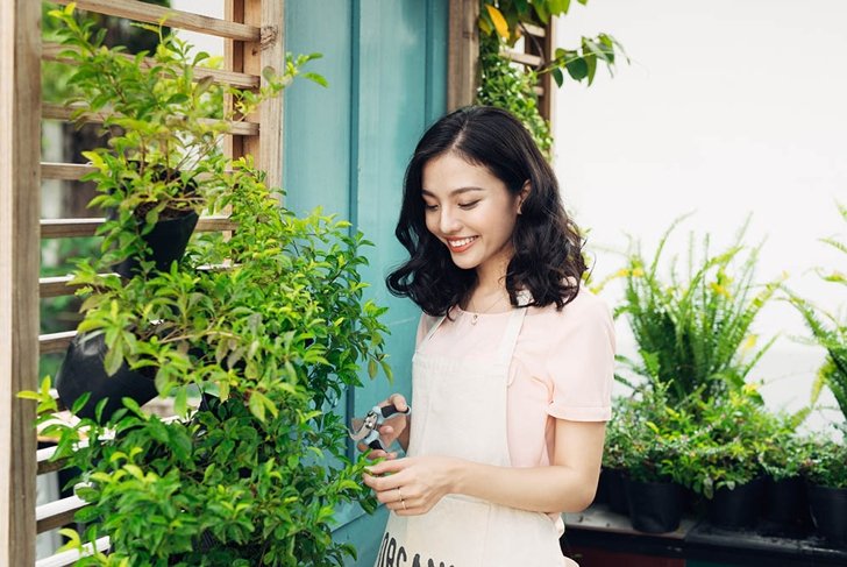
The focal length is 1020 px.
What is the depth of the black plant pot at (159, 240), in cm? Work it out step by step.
Opposite edges: (115, 270), (196, 213)
Physical size ≈ 14.9 cm
Apparent size = sqrt((196 - 115)^2 + (270 - 213)^2) = 99 px
Depth = focal length * physical size / apparent size = 1020 * 14.9 / 99 = 153.5 cm
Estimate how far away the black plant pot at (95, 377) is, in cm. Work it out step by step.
Opposite edges: (55, 382), (154, 383)
Physical size ≈ 14.9 cm
Apparent size = sqrt((154 - 55)^2 + (383 - 382)^2) = 99 px
Depth = focal length * physical size / apparent size = 1020 * 14.9 / 99 = 153.5 cm
